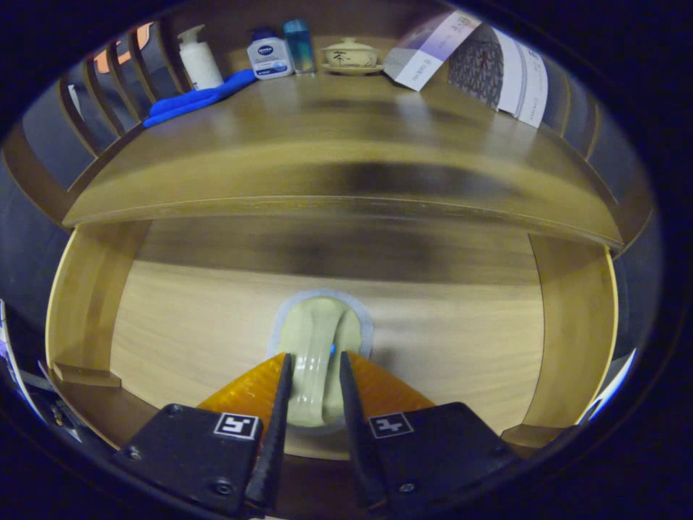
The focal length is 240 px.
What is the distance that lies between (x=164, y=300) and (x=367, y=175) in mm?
246

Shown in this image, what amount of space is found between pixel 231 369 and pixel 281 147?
207mm

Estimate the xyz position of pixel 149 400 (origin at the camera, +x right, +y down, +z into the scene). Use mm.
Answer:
(-208, 175, 140)

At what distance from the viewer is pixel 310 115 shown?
0.494 ft

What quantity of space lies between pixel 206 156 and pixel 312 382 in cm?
18.5

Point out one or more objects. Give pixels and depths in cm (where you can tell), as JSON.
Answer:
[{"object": "lidded bowl", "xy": [350, 54]}, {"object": "countertop", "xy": [342, 136], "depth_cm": 13.1}, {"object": "blue cloth", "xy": [196, 97]}, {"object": "drawer", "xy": [196, 326], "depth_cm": 18.9}]

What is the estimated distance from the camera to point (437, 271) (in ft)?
0.71

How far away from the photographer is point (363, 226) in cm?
24.1

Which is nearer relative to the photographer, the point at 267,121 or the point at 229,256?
the point at 267,121

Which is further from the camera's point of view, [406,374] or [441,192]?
[406,374]

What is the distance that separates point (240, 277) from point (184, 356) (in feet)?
0.36

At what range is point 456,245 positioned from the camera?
9.07 inches

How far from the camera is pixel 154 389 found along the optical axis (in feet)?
0.48

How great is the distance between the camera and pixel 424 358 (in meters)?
0.18

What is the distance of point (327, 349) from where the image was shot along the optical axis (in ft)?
0.44

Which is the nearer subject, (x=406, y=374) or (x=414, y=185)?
(x=414, y=185)

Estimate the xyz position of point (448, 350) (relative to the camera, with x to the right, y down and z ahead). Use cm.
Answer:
(9.4, 9.1, 18.4)

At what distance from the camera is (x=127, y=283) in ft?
0.66
